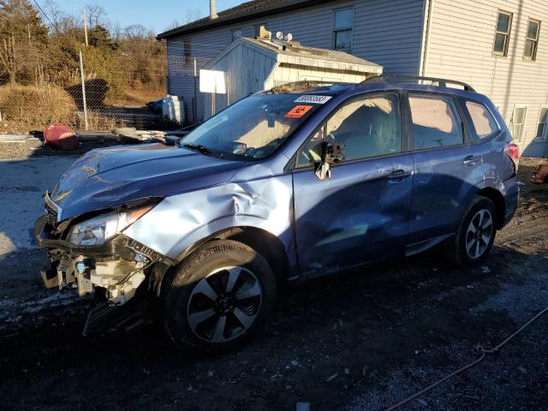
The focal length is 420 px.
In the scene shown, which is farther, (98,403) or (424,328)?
(424,328)

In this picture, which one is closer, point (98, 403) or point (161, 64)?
point (98, 403)

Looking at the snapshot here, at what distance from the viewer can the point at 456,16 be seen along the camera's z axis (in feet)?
40.2

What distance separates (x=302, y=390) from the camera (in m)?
2.53

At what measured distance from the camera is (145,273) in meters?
2.62

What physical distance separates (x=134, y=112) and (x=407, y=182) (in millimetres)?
20626

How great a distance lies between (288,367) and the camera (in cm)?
275

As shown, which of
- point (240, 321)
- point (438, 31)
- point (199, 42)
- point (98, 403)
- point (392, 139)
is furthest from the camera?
point (199, 42)

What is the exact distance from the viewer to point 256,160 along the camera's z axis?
9.74 feet

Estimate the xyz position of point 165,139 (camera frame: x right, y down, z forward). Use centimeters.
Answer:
(-108, -65, 414)

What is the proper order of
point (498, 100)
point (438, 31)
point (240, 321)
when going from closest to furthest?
point (240, 321), point (438, 31), point (498, 100)

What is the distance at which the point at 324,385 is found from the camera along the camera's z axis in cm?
258

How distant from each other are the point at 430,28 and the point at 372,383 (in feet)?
37.5

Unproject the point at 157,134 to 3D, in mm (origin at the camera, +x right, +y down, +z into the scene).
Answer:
(-3208, -1939, 11422)

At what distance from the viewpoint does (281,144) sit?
3.06 m

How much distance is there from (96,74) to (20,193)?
19.8 metres

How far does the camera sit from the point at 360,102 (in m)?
3.44

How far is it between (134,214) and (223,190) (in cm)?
58

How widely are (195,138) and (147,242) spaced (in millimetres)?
1622

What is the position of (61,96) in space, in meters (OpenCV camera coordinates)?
(-7.05, -3.62, 13.78)

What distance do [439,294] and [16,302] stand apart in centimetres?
368

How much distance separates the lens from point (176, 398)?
8.02 ft

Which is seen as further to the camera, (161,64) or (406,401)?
(161,64)
